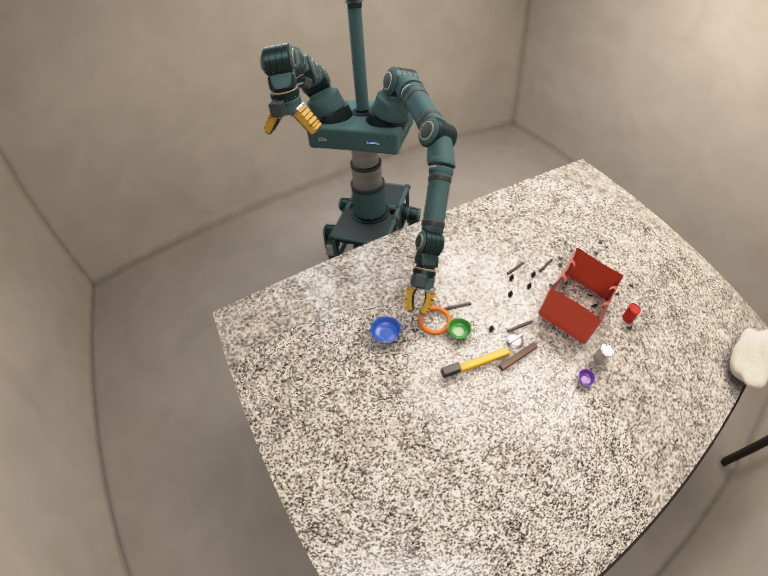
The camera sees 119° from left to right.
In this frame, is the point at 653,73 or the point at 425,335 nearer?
the point at 425,335

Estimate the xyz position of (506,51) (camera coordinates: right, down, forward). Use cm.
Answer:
(111.4, -215.1, 277.4)

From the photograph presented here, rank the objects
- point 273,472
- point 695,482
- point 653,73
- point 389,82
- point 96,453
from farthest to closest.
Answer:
point 653,73 > point 96,453 > point 695,482 > point 389,82 > point 273,472

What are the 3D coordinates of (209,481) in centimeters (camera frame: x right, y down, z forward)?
(-84.5, 93.6, 149.0)

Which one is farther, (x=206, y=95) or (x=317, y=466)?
(x=206, y=95)

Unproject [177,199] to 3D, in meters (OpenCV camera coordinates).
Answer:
(-1.481, -0.635, 2.328)

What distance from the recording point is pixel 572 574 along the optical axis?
0.641 m

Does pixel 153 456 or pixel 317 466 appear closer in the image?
pixel 317 466

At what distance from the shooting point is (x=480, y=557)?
2.312 ft

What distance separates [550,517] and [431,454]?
1.185 feet

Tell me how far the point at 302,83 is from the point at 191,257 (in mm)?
2042

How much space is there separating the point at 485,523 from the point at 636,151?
2.882 m

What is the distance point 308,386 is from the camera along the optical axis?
101.6 centimetres

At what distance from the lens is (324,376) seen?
3.394ft

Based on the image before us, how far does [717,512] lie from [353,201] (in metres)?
2.477

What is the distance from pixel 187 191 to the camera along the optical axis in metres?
2.332

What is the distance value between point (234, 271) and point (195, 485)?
1369 millimetres

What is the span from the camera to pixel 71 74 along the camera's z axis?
1.335 m

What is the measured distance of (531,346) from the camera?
40.86 inches

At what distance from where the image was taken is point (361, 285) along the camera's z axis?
1.235m

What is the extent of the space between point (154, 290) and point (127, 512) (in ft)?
4.878

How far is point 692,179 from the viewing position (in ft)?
6.457

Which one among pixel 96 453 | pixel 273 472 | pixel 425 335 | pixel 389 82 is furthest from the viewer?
pixel 96 453
